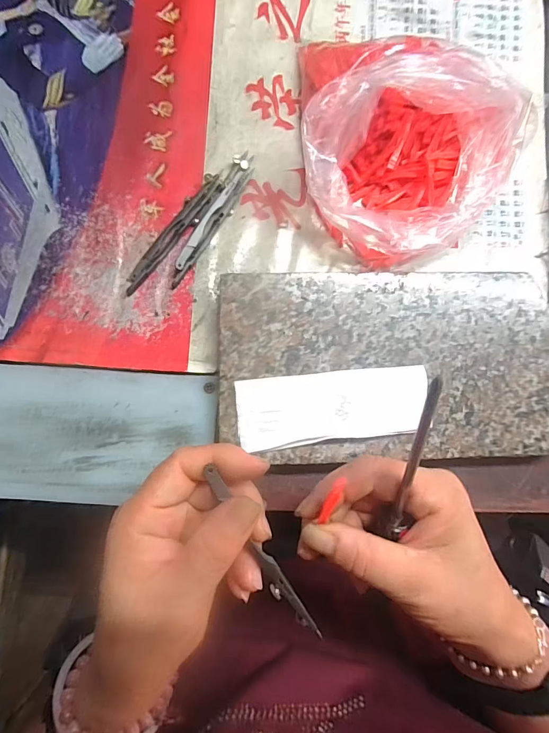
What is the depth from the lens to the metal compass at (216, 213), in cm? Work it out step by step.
Opposite edges: (249, 156), (174, 289)
Real size parallel to the image plane ~ 11.7 cm
Size in pixels = sqrt((249 - 174)**2 + (289 - 156)**2) = 153 px
Focal length ~ 380 px
Distance from the camera = focal length * real size / size in pixels = 380 * 11.7 / 153 = 29.1 cm
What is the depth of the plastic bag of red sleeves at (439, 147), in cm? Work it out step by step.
Opposite edges: (406, 36), (406, 269)
Real size parallel to the image plane ~ 16.5 cm
Size in pixels = 269 - 36 = 233 px
Distance from the camera = focal length * real size / size in pixels = 380 * 16.5 / 233 = 26.9 cm
